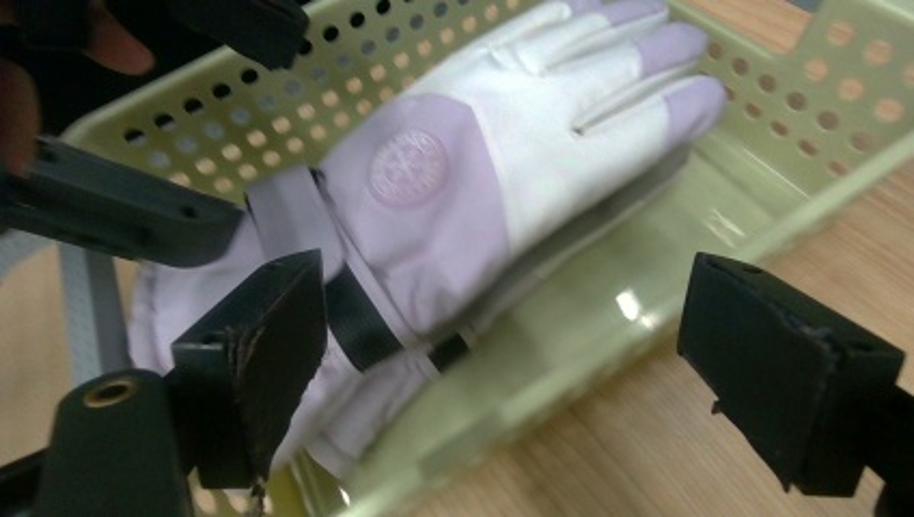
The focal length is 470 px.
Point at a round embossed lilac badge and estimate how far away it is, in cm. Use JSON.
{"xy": [408, 175], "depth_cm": 16.9}
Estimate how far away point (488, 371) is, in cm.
20.0
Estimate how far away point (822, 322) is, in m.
0.07
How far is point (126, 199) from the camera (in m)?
0.10
